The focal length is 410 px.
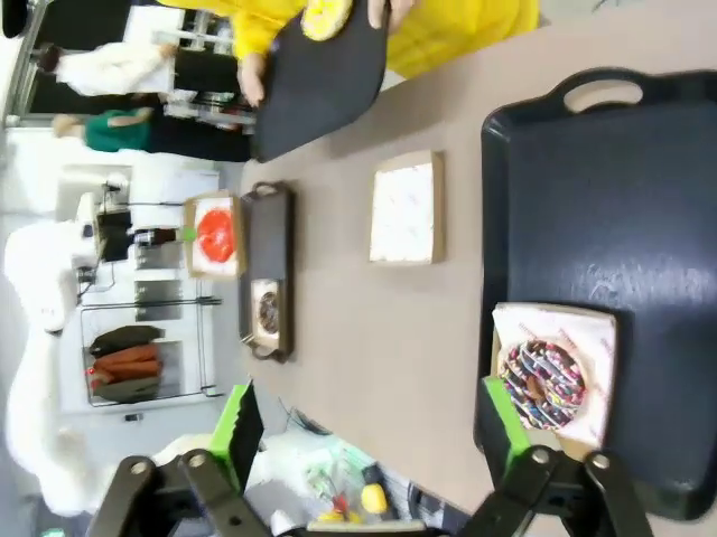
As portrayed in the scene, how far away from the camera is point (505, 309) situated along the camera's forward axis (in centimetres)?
39.1

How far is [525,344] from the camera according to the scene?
36.8 centimetres

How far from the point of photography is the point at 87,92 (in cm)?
161.6

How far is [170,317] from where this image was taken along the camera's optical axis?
12.837ft

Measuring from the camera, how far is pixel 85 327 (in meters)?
3.38

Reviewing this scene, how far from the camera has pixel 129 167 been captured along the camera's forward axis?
3665mm

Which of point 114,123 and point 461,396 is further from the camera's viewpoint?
point 114,123

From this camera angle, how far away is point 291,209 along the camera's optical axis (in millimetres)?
817

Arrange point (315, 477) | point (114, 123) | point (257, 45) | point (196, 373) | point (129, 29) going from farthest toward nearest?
point (196, 373), point (129, 29), point (114, 123), point (315, 477), point (257, 45)

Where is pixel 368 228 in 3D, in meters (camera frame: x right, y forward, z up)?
(0.013, 0.638, 0.078)

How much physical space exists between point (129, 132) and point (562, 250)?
272.7cm

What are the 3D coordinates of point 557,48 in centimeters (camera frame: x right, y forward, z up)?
(21.6, 35.8, 25.1)

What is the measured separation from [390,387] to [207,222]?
401 mm

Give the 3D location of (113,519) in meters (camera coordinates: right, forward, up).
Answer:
(-0.056, 0.068, -0.055)

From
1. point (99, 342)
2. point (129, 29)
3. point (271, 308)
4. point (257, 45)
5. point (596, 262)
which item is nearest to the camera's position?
point (596, 262)

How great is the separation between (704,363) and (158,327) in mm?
4315

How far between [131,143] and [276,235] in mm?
2129

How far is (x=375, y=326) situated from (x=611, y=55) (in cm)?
49.0

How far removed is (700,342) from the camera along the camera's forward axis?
0.26m

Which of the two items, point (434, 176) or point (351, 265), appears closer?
point (434, 176)

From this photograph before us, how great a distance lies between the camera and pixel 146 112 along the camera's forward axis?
2226 millimetres

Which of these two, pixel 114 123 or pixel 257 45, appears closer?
pixel 257 45

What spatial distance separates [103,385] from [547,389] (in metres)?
4.01
